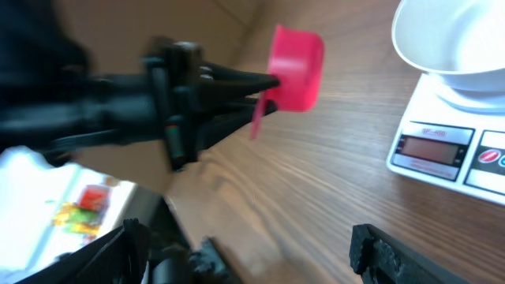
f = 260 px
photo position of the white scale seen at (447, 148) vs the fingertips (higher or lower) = higher
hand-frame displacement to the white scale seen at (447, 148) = right: 200 mm, then down: 43 mm, then forward: 161 mm
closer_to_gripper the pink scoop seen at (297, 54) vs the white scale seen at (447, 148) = pink scoop
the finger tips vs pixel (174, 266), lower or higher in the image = higher
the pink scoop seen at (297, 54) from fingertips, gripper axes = right: 40 mm, then up: 47 mm, then forward: 162 mm
